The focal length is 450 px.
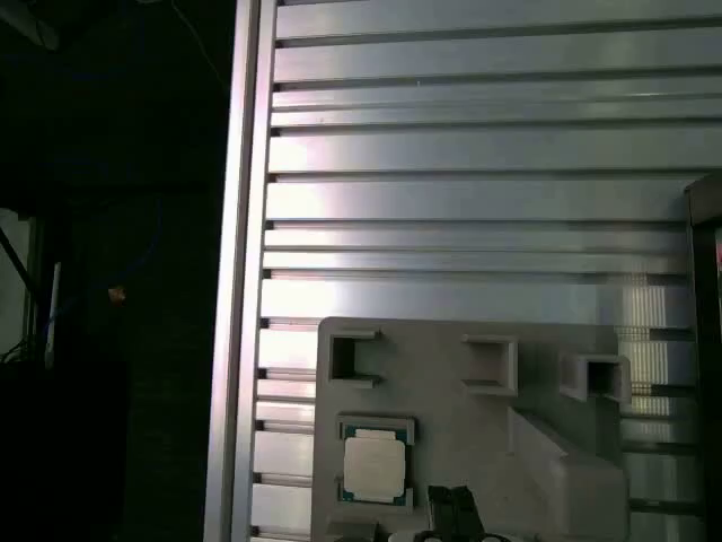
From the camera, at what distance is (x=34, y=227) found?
1101 mm

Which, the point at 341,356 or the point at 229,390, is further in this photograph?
the point at 229,390

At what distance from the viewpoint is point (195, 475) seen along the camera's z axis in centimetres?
110.9

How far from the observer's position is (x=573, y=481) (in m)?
0.184

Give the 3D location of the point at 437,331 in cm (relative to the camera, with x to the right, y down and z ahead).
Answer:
(5.6, 4.0, 32.9)

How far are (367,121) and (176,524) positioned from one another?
1158mm

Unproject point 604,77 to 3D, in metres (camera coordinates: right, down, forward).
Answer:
(0.185, -0.151, 0.336)

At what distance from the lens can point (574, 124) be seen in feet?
1.105

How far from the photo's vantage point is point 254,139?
36.6 cm

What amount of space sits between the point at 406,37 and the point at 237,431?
1.115 ft

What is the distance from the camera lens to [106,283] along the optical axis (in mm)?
1177

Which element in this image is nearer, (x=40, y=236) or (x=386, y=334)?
(x=386, y=334)

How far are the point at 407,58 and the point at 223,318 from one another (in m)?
0.253

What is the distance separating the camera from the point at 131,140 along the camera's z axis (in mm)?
1220

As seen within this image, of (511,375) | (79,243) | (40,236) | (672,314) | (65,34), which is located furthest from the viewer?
(65,34)

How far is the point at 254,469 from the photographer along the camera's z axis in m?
0.342

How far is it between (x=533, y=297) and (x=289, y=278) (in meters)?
0.187

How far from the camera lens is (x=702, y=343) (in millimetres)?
298

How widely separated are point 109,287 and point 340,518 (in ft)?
3.550

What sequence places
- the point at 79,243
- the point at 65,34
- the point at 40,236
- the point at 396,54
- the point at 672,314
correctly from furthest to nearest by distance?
the point at 65,34
the point at 79,243
the point at 40,236
the point at 396,54
the point at 672,314

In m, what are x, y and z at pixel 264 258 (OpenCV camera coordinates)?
(-0.077, -0.015, 0.357)

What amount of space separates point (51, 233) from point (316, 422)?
3.771 ft
